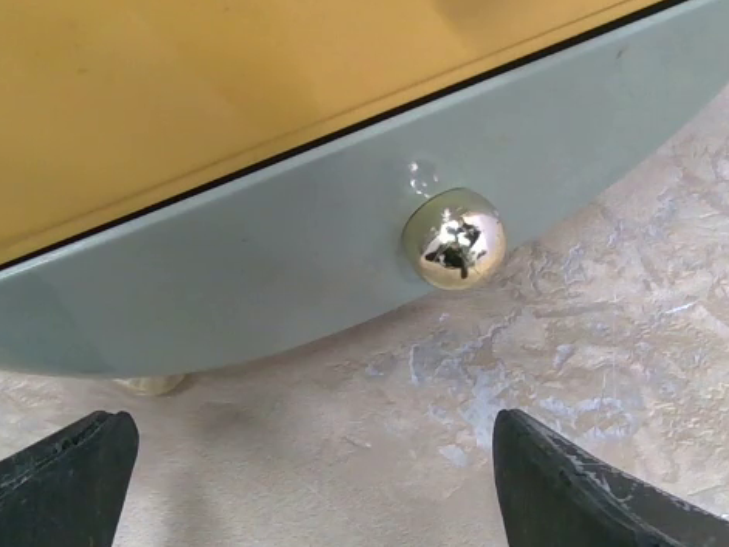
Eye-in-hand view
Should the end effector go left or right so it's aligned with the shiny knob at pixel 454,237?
right
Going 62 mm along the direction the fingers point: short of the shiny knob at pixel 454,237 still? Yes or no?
no
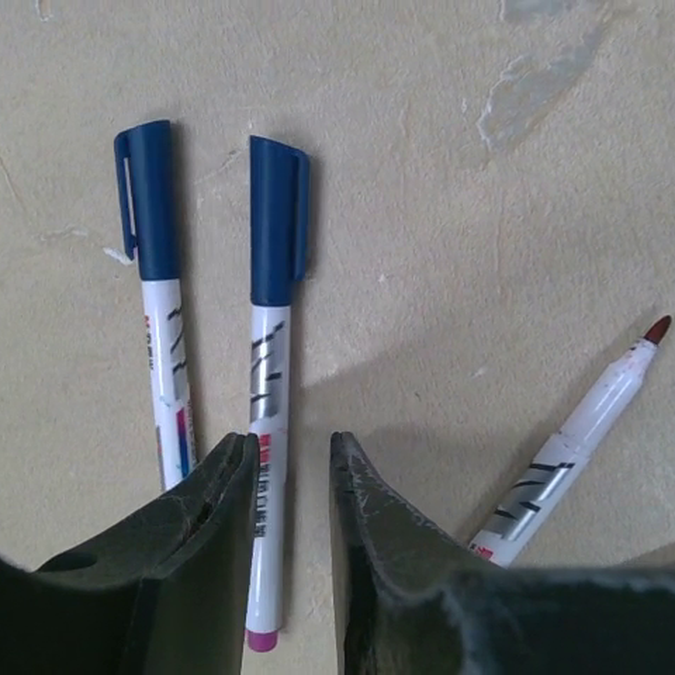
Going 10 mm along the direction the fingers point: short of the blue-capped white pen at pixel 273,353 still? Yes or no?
yes
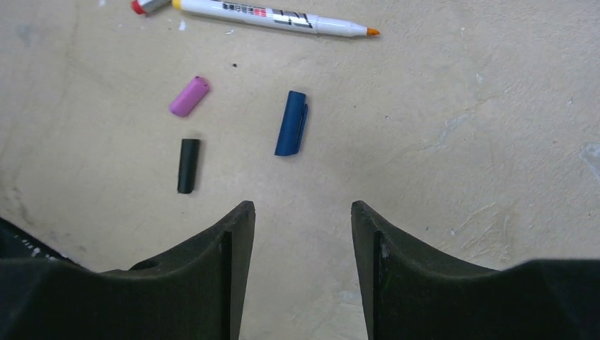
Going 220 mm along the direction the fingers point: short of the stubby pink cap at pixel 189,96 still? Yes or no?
no
